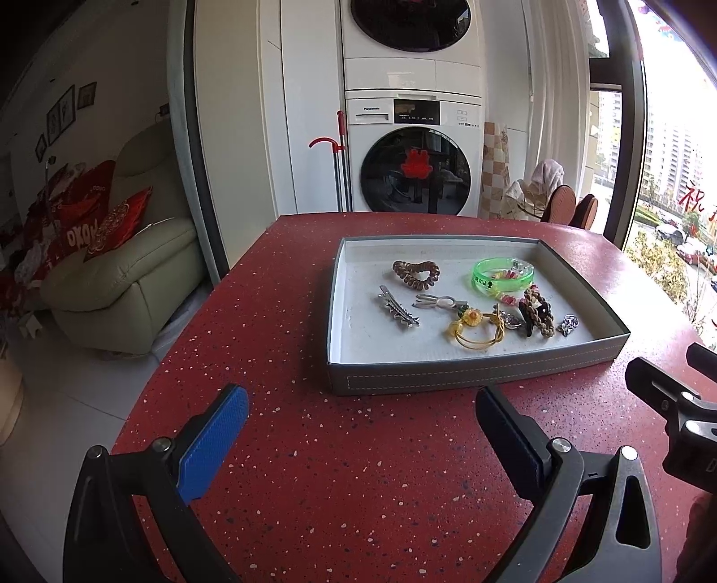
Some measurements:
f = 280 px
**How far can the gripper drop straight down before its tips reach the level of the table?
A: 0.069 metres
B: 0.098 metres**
A

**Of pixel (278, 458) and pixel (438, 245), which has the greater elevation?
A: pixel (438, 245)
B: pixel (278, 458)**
A

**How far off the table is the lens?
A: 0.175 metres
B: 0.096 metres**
A

